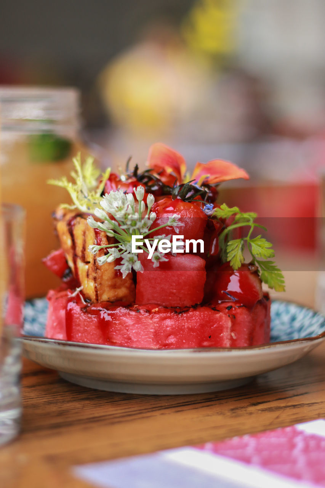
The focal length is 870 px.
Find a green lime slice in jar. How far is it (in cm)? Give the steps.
Position in the image: (48, 148)
Edge pixels: (28, 148), (71, 148)
Apparent size = 71 - 28 = 43 px
Actual size ~ 3.1 cm
Depth = focal length * actual size / apparent size = 870 * 3.1 / 43 = 62.7 cm
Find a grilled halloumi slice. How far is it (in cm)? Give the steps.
Position in the image: (87, 261)
Edge pixels: (58, 209), (118, 300)
Apparent size = sqrt((118 - 58)**2 + (300 - 209)**2) = 109 px
Actual size ~ 5.8 cm
Depth = focal length * actual size / apparent size = 870 * 5.8 / 109 = 46.3 cm
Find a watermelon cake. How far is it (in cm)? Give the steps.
Position in the image: (158, 259)
Edge pixels: (58, 237), (283, 286)
Apparent size = sqrt((283 - 58)**2 + (286 - 237)**2) = 230 px
Actual size ~ 11.9 cm
Depth = focal length * actual size / apparent size = 870 * 11.9 / 230 = 45.0 cm
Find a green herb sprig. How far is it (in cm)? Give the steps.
Position in the image: (252, 244)
Edge pixels: (220, 207), (282, 290)
Apparent size = sqrt((282 - 220)**2 + (290 - 207)**2) = 104 px
Actual size ~ 5.4 cm
Depth = focal length * actual size / apparent size = 870 * 5.4 / 104 = 45.2 cm
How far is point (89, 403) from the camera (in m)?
0.42
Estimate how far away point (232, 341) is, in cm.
44.0
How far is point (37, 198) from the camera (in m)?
0.63
